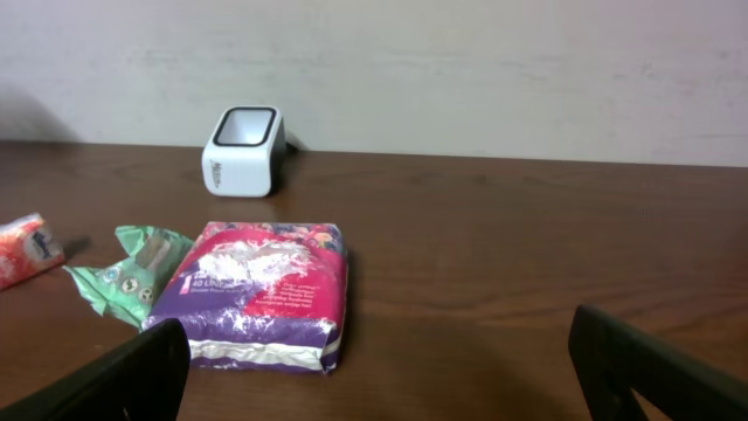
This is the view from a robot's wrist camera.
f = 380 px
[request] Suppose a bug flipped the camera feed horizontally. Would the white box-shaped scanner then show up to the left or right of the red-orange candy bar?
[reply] left
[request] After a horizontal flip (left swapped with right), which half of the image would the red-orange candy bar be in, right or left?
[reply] right
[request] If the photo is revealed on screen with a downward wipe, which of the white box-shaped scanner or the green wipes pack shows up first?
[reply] the white box-shaped scanner
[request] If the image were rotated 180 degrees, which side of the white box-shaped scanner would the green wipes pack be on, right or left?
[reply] right
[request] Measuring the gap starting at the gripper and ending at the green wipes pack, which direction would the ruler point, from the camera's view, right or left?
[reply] left
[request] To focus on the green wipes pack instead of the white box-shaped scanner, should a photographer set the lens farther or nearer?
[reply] nearer
